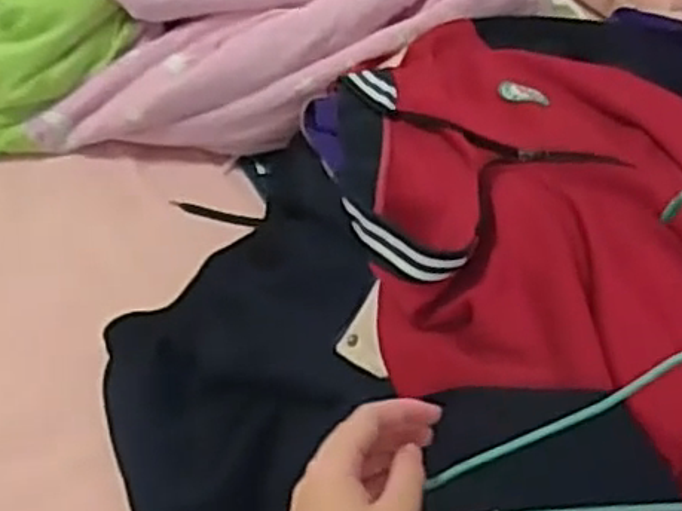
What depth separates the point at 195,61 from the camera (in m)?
1.006

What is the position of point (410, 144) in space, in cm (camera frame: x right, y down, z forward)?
(6.2, -9.7, 80.5)

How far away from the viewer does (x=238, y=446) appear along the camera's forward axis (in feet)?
2.637

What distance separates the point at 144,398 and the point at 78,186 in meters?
0.309

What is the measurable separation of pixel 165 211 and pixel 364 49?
0.278 m

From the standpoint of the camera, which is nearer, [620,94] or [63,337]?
[620,94]

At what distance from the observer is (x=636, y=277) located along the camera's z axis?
0.651 metres

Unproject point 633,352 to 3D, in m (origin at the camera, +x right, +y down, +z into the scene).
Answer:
(0.203, 0.068, 0.620)

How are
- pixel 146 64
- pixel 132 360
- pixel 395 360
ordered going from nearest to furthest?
pixel 395 360 → pixel 132 360 → pixel 146 64

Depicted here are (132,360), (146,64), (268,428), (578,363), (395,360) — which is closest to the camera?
(578,363)

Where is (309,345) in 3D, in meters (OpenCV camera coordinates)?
(-0.024, 0.075, 0.795)

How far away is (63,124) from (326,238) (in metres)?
0.390

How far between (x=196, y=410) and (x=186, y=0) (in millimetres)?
456

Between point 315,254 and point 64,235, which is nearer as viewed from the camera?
point 315,254

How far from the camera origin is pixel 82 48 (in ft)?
3.358

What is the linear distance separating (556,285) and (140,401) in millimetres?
413

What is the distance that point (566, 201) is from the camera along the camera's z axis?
2.280 ft

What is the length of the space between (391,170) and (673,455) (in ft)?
1.101

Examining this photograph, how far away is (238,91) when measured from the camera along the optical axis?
99.6cm

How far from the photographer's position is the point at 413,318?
70.4 cm

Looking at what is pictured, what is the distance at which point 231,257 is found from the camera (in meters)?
0.917

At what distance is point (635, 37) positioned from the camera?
1.016 meters

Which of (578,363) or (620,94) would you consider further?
(620,94)
